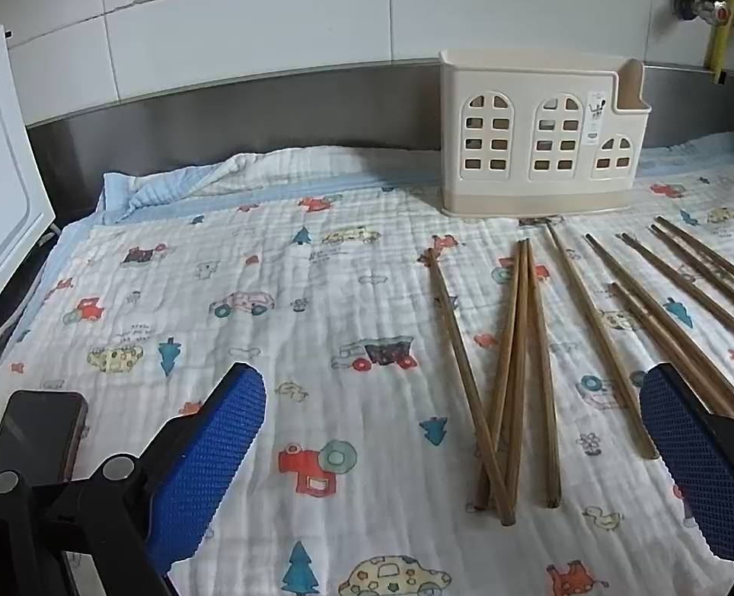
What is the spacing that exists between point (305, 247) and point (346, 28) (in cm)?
24.5

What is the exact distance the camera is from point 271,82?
1.479 ft

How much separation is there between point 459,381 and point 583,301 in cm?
11.5

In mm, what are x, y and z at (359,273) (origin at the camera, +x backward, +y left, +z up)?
(-366, 6, 19)

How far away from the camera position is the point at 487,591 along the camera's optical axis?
18.2 centimetres

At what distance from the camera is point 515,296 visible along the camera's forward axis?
324 mm

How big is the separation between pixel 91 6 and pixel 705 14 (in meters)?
0.720

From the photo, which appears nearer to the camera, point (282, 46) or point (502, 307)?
point (502, 307)

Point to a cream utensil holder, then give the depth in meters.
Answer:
[543,140], 0.360 meters

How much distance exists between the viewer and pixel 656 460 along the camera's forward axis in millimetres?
214

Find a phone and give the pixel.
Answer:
(40, 429)

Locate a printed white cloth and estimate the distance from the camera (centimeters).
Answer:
(295, 323), 33.1 centimeters

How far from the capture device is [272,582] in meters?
0.194

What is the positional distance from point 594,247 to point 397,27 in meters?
0.310

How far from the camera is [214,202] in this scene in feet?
1.562

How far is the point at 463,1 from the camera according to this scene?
0.424 m

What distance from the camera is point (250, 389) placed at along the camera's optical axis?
114 millimetres

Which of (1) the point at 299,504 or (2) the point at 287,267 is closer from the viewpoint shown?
(1) the point at 299,504

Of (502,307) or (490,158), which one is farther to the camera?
(490,158)

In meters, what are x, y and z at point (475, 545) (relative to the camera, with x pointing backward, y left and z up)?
(-0.202, -0.047, -0.122)
